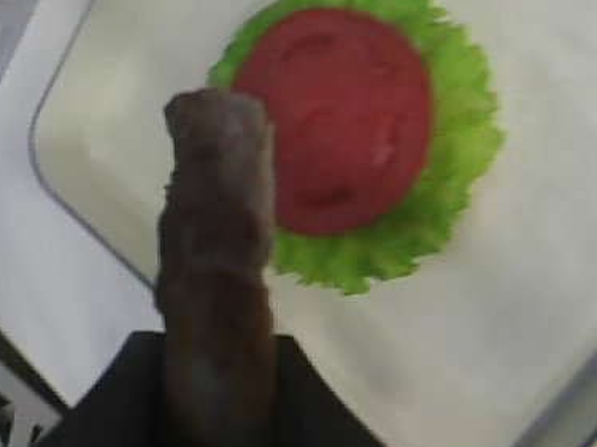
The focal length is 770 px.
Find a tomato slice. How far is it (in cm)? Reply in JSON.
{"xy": [342, 84], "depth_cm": 27.4}
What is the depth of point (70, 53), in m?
0.34
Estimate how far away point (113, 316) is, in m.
0.37
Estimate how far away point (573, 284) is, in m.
0.26
